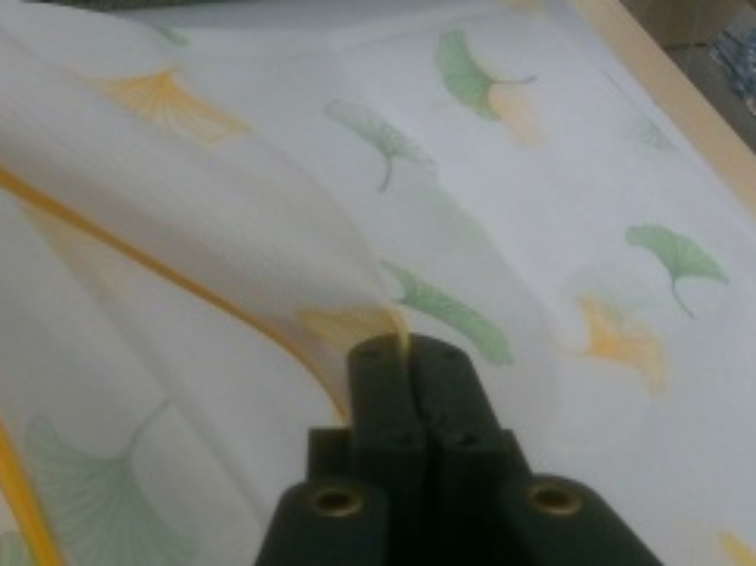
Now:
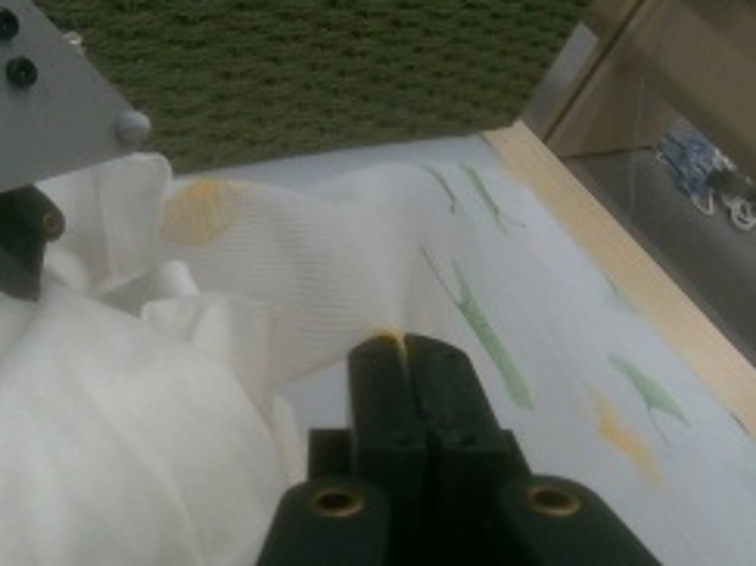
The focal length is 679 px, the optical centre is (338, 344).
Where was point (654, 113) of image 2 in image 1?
[715, 4]
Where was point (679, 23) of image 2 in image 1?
out of view
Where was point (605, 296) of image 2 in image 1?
[694, 169]
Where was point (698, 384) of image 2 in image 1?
out of view
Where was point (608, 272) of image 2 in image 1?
[694, 144]
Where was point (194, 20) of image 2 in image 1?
out of view
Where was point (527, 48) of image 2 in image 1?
out of view
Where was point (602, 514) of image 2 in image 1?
on the gripper
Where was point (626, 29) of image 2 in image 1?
out of view
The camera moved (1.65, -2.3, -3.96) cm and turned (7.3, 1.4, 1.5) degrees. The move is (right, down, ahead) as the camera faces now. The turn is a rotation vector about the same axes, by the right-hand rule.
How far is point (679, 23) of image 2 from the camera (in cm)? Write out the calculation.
Same point in image 1: out of view, so can't triangulate
Depth ≈ 144.9 cm
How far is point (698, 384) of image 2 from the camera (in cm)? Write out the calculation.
Same point in image 1: out of view, so can't triangulate
Depth ≈ 39.7 cm
